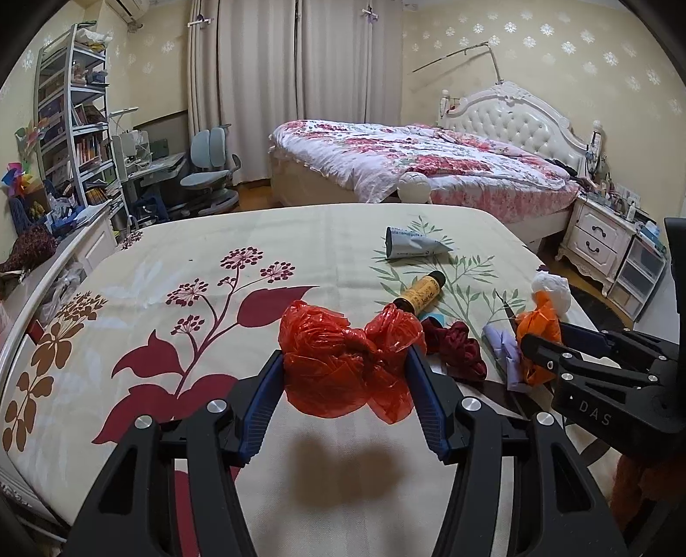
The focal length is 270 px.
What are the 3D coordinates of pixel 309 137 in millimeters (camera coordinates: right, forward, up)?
(-189, 1357, 802)

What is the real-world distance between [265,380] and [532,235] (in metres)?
1.60

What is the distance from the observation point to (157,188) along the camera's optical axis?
6.798ft

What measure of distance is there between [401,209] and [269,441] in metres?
0.41

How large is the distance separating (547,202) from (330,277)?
145.4 centimetres

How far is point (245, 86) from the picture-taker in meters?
2.05

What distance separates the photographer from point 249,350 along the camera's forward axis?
206mm

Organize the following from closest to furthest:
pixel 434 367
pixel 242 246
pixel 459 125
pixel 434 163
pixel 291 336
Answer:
1. pixel 291 336
2. pixel 434 367
3. pixel 242 246
4. pixel 434 163
5. pixel 459 125

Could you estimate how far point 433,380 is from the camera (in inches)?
3.32

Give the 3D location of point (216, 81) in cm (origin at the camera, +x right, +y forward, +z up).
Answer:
(-125.1, 188.2, 198.2)

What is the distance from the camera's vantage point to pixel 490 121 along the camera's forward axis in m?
2.00

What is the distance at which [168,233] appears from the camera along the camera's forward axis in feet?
1.34

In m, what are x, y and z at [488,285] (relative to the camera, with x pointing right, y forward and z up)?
(0.170, 0.278, -0.007)

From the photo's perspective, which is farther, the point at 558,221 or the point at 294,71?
the point at 294,71

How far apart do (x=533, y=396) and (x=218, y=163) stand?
8.586 ft

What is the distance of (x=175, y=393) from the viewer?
0.17 metres

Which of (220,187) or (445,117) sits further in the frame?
(445,117)

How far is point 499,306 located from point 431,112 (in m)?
3.40

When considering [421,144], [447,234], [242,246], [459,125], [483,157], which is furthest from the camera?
[459,125]

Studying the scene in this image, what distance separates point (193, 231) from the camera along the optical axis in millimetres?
406

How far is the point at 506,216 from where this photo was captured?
38.58 inches

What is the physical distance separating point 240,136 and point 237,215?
2.50 metres

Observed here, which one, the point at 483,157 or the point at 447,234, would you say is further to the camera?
the point at 483,157
